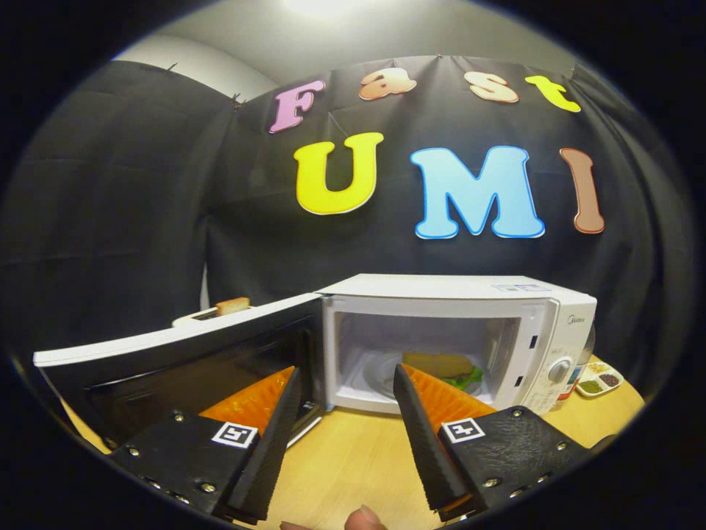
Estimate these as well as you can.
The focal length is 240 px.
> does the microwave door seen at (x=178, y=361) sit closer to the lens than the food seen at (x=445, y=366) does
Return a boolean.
true
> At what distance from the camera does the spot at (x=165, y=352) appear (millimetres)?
Estimated at 114 mm.
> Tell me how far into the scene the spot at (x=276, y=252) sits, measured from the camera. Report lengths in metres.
0.768 m from the camera.
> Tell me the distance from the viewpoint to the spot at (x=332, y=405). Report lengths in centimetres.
33.6 cm or so.
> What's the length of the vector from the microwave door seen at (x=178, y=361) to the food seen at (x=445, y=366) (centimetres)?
Approximately 35.9 cm.
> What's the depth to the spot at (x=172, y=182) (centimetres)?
Looks like 70.7 cm.
